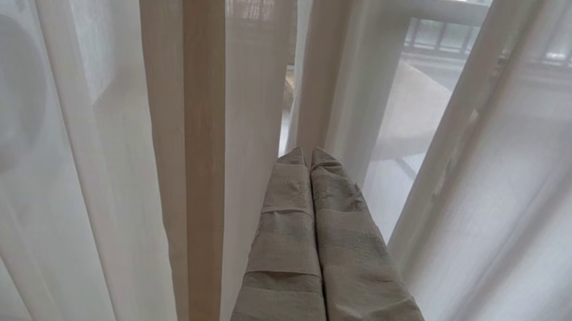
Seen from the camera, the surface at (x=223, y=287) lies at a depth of 43 centimetres.
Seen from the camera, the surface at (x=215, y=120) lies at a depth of 32 centimetres.
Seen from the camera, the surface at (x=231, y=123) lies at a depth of 34 centimetres.
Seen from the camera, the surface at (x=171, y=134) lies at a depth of 32 centimetres.
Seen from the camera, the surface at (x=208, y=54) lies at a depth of 29 centimetres.
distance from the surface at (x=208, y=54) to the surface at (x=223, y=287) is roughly 24 centimetres
